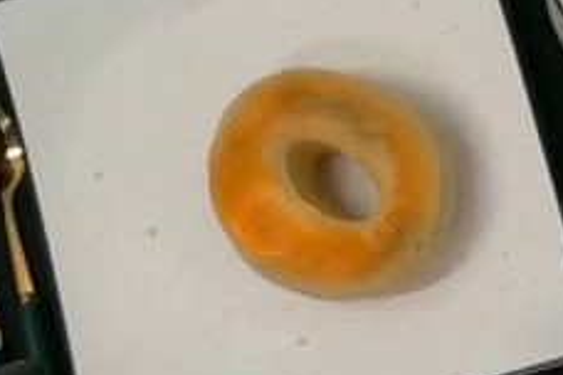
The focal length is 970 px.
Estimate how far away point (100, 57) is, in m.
0.413
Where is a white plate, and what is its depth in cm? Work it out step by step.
Location: (166, 346)
Endpoints: (43, 218), (528, 91)
Size in pixels = √((528 − 43)² + (218 − 91)²) = 501 px
Actual size ≈ 20.9 cm
Distance from the camera = focal length × actual size ÷ size in pixels = 970 × 20.9 ÷ 501 = 40.5 cm
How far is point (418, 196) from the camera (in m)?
0.343
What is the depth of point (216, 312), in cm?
39.7
